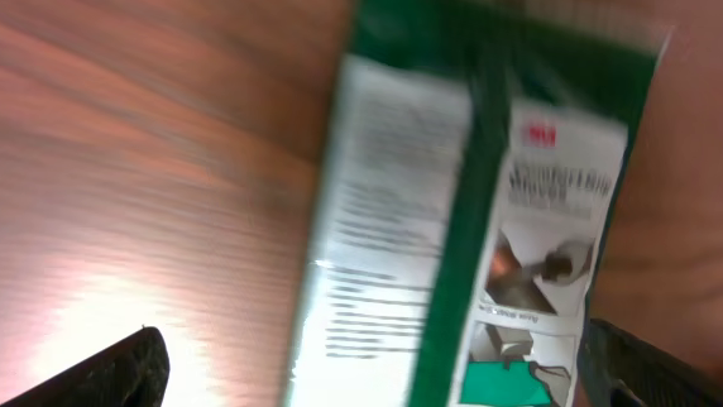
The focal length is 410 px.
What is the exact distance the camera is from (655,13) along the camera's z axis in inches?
7.92

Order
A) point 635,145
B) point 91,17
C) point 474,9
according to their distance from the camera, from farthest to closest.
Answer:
point 635,145, point 474,9, point 91,17

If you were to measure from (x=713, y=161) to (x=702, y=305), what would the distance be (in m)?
0.081

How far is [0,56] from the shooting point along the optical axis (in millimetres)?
144

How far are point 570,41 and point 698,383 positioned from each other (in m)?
0.165

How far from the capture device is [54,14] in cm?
14.6

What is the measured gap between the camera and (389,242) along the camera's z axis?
17.2 cm

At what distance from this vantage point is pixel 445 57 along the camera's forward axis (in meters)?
0.174

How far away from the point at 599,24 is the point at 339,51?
0.125 m

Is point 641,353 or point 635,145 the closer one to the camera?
point 641,353

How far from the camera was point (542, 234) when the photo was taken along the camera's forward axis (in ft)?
0.604

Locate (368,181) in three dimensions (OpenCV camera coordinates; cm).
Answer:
(0.3, -0.9, 17.0)

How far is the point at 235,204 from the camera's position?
0.544 feet

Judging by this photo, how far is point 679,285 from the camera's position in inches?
8.73

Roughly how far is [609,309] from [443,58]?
0.514 ft

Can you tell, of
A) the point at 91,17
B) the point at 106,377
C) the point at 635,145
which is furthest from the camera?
the point at 635,145

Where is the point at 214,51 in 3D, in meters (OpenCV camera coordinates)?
(-0.057, -0.059, 0.159)

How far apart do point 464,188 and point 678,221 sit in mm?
133

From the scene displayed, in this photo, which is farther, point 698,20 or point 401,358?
point 698,20

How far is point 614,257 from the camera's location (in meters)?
0.211

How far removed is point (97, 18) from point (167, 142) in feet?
0.161

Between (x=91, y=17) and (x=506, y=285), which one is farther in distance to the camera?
(x=506, y=285)

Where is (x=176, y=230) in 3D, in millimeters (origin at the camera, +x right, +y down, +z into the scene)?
(-73, 11, 162)
